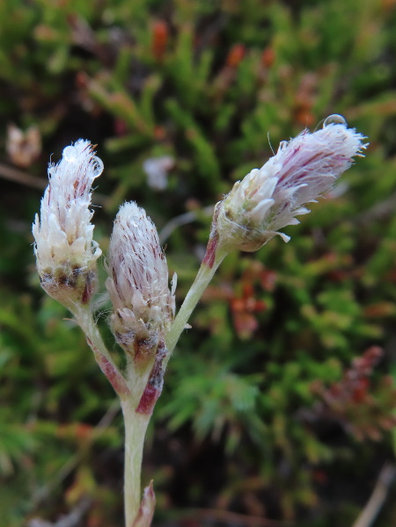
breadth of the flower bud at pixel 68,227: 4 mm.
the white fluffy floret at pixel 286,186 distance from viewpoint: 50 mm.
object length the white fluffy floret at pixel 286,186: 11 mm.
